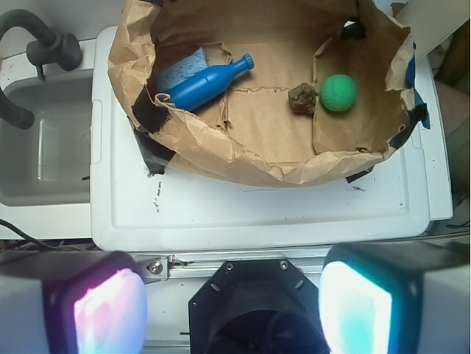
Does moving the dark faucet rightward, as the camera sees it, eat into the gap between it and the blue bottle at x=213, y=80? yes
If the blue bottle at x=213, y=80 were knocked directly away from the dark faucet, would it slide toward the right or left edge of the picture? right
